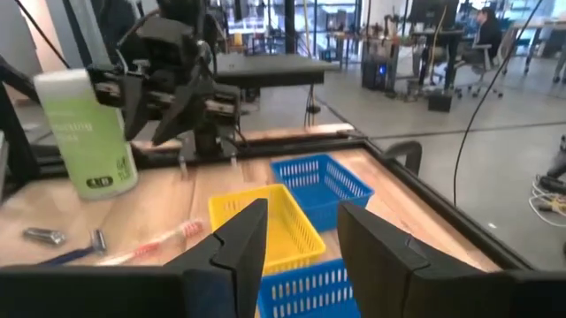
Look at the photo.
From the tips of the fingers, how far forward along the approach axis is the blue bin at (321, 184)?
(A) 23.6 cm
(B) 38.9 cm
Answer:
(B)
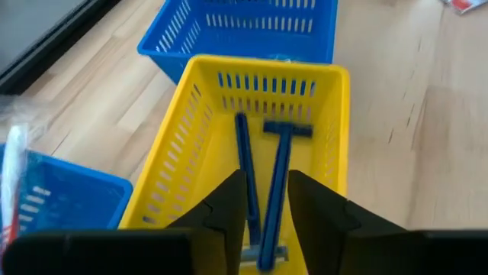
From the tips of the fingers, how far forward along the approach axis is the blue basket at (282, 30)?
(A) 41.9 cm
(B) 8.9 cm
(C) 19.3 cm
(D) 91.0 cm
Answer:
(C)
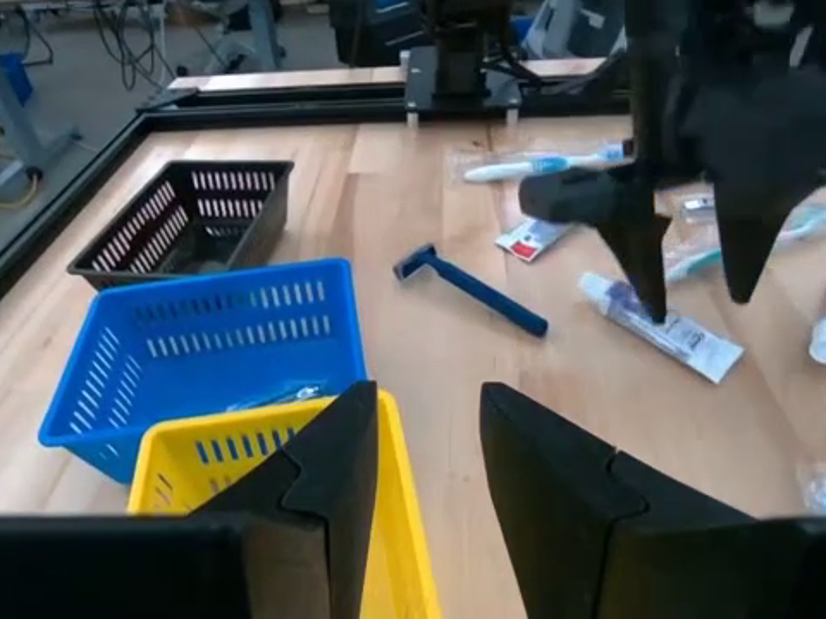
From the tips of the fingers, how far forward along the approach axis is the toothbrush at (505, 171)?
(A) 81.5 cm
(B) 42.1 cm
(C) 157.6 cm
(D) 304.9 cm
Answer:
(B)
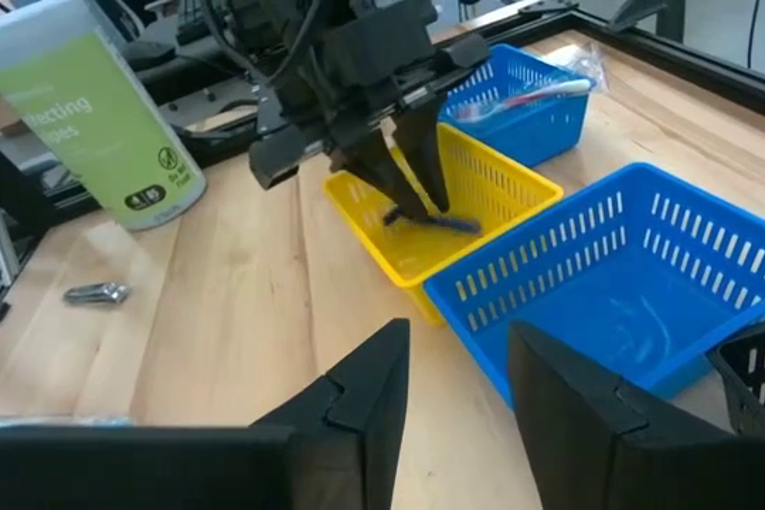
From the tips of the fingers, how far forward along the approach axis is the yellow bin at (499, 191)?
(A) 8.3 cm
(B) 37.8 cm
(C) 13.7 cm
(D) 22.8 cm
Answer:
(D)
